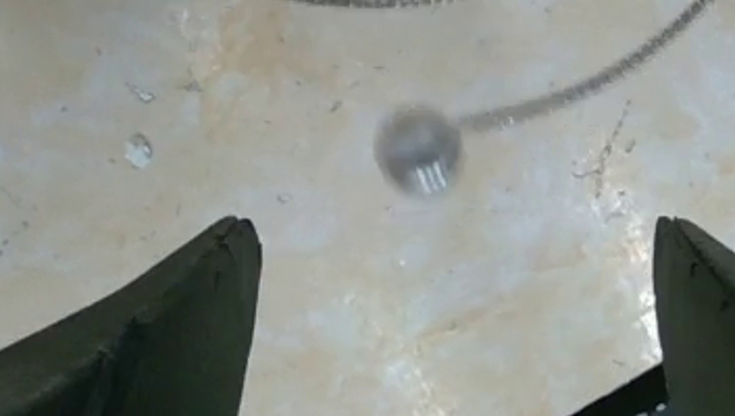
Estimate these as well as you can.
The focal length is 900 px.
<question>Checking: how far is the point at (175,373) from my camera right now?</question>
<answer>11.1 centimeters</answer>
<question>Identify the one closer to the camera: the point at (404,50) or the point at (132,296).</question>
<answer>the point at (132,296)</answer>
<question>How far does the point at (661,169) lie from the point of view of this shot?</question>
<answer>27.0 centimeters</answer>
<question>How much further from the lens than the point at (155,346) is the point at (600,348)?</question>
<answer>20.0 centimeters</answer>
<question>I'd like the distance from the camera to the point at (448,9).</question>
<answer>22.4 centimeters</answer>
